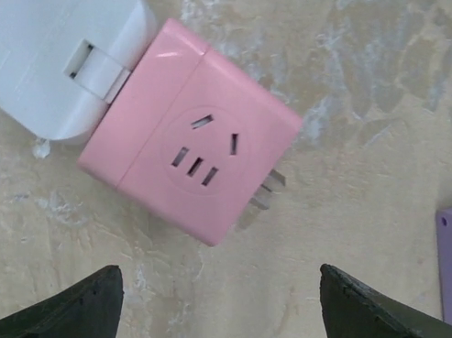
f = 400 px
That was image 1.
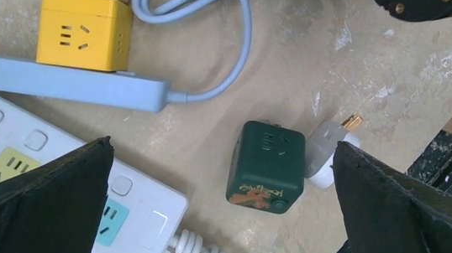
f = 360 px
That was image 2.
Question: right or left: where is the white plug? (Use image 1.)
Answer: Left

